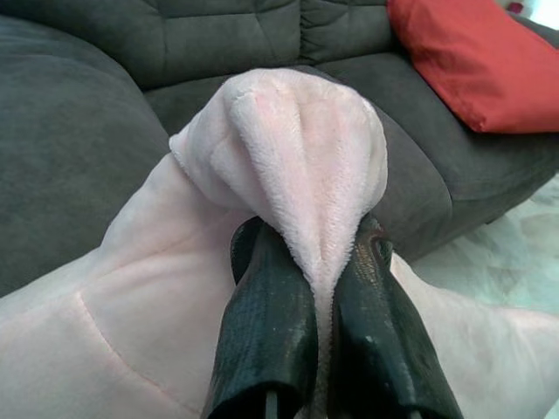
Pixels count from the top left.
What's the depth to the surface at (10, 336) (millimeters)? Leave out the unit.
106
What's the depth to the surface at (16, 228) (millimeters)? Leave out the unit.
285
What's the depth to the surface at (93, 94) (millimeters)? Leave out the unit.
466
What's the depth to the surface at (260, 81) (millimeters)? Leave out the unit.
79
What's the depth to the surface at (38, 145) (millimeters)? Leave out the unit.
350
